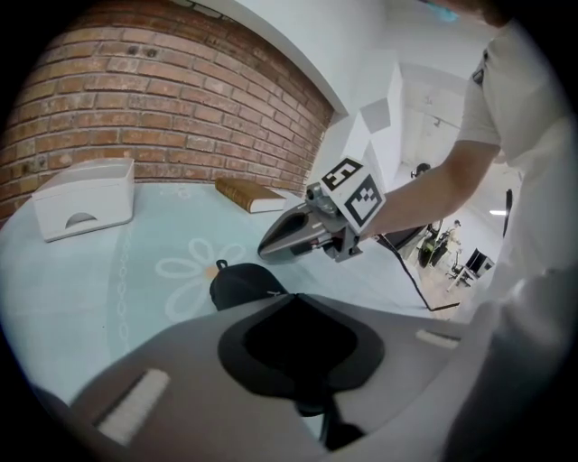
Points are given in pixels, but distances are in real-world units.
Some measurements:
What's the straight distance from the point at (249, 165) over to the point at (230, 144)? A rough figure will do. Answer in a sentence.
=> distance from the point at (249, 165) to the point at (230, 144) is roughly 14 cm
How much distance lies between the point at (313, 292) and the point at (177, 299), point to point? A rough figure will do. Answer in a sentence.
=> The distance separating the point at (313, 292) and the point at (177, 299) is roughly 18 cm.
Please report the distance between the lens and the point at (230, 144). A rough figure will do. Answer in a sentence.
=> In camera coordinates, the point at (230, 144) has a depth of 51 cm.
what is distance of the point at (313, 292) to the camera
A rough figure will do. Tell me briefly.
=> The point at (313, 292) is at a depth of 20 cm.
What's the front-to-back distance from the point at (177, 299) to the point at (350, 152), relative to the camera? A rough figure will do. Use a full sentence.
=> The distance from the camera to the point at (350, 152) minus the distance to the point at (177, 299) comes out to 77 cm.
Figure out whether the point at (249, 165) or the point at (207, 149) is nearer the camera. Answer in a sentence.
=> In this photo, of the point at (207, 149) and the point at (249, 165), the one closer to the camera is the point at (207, 149).
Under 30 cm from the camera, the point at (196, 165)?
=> no
